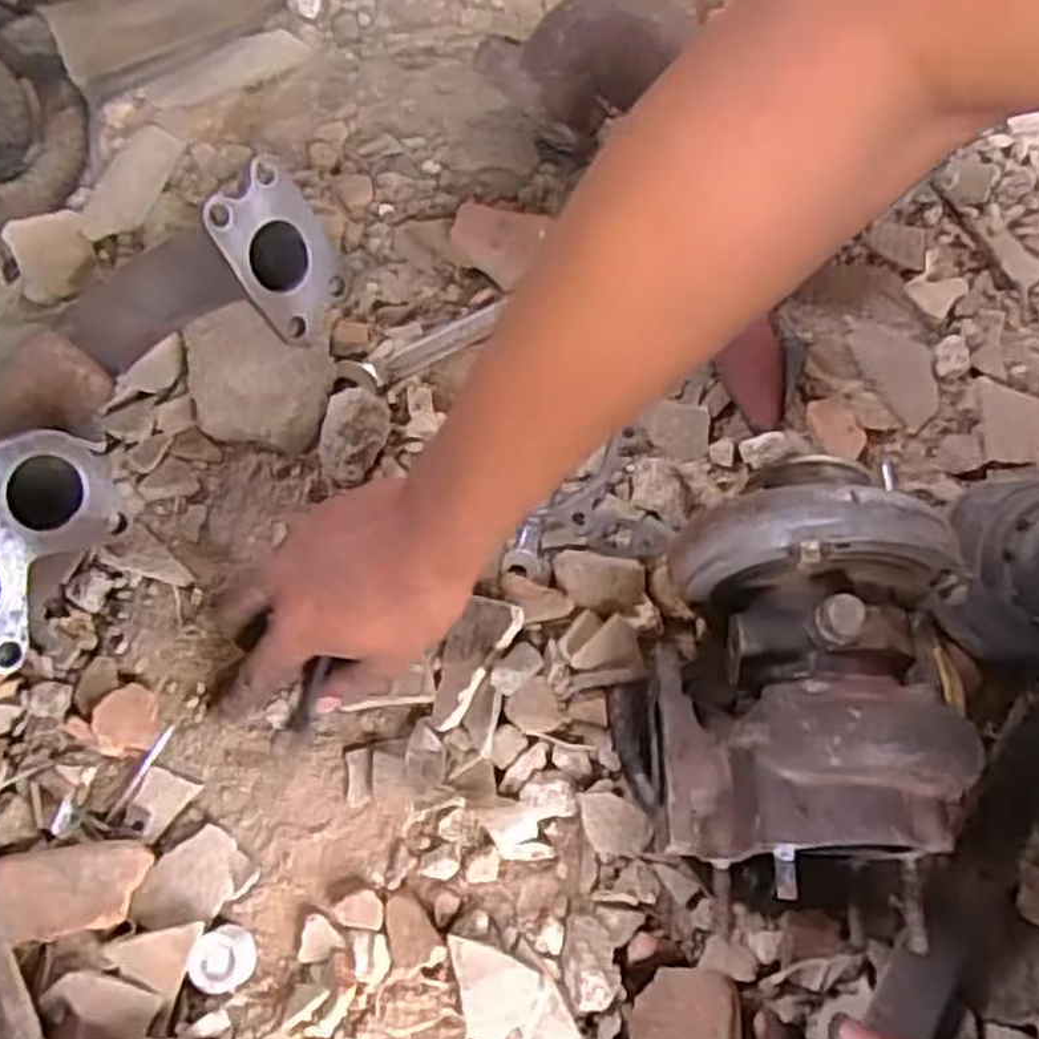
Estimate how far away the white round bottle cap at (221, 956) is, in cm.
45.3
